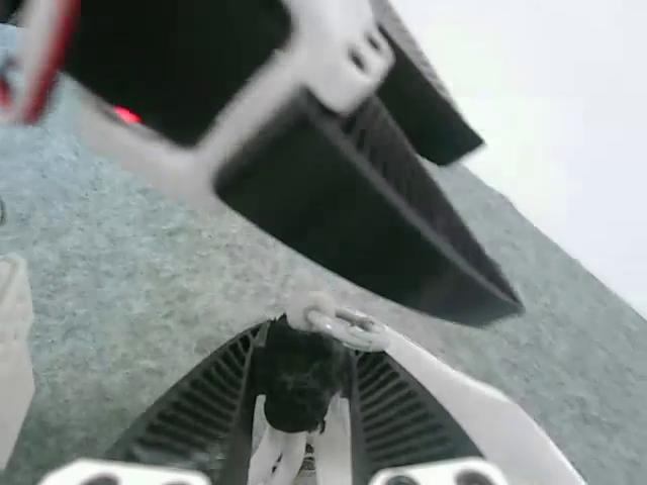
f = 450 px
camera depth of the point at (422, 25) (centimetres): 58.9
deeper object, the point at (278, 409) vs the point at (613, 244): point at (613, 244)
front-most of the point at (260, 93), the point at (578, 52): point at (260, 93)
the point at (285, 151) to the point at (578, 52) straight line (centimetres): 48.6
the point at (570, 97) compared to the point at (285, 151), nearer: point at (285, 151)
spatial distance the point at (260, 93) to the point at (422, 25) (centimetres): 59.5
